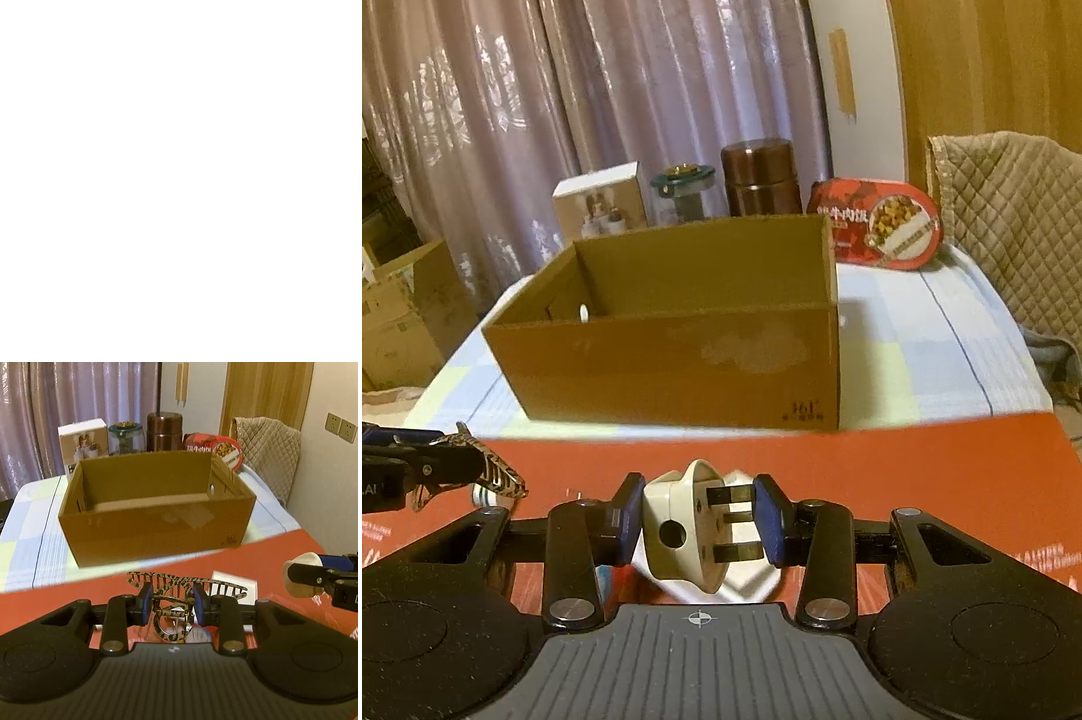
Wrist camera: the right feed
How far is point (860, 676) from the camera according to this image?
0.042 m

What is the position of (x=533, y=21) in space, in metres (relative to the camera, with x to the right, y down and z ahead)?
(-0.636, -1.206, 1.082)

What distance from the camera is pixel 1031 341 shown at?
2.191 feet

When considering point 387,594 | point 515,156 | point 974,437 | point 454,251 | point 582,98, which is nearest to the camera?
point 387,594

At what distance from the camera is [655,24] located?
1129 mm

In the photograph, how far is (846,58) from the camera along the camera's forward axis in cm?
80.6

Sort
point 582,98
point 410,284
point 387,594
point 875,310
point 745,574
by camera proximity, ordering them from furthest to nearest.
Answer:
1. point 582,98
2. point 410,284
3. point 875,310
4. point 745,574
5. point 387,594

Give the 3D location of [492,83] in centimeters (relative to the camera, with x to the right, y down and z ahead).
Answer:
(-83.7, -105.3, 122.8)

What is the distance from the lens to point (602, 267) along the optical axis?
0.561 meters

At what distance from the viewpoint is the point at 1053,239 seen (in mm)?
595

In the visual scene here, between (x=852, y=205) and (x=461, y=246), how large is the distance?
5.675ft

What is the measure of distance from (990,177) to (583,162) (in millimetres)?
1281

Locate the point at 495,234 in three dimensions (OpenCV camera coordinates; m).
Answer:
(-0.946, -0.544, 1.618)

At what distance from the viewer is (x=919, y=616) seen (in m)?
0.052

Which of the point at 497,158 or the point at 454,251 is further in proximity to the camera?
the point at 454,251

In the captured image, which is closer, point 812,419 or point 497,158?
point 812,419

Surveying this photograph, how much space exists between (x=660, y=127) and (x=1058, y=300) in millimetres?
1333

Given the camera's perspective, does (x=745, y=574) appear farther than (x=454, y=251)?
No

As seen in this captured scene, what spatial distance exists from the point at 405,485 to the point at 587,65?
153.6 cm

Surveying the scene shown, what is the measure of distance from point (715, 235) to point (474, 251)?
162.3cm

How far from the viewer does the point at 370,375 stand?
113.0 centimetres

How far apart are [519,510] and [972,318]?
1.800ft

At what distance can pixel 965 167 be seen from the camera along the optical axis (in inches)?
22.37
